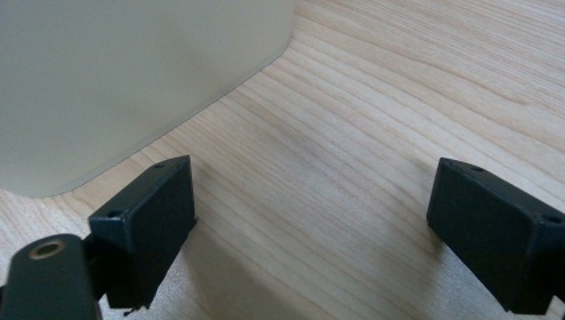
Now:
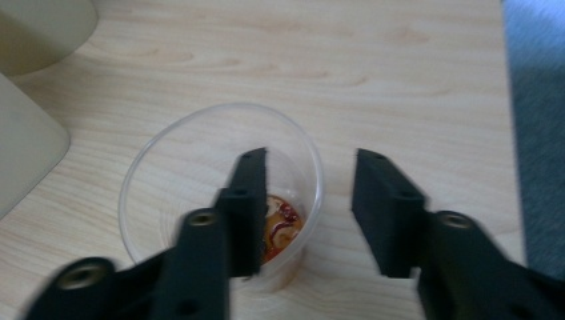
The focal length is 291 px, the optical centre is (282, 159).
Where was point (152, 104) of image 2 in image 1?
[429, 17]
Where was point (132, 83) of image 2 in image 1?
out of view
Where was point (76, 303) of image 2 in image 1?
on the gripper
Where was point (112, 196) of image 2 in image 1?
[381, 152]
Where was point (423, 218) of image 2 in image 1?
on the gripper
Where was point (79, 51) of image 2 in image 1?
out of view
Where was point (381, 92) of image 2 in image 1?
out of view
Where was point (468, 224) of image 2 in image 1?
on the gripper
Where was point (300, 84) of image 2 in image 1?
out of view
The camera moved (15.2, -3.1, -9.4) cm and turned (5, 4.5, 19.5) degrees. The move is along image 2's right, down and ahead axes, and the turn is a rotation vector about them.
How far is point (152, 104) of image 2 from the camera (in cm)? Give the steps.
In image 1: (429, 17)
Lens distortion: small
Without the rotation = (429, 17) rotated by (-5, -4.5, -19.5) degrees = (349, 17)
Shift in x = 349 - 152 = 197 px
Pixels from centre = 349 - 282 = 67 px
Depth = (focal length * move right - pixels from centre * move ahead) / shift = (291 * 15.2 - 67 * (-9.4)) / 197 = (4423.2 - (-629.8)) / 197 = 5053 / 197 = 25.6 cm
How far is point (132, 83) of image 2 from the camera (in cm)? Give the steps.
In image 1: out of view, so can't triangulate
Depth by eye ≈ 27.3 cm
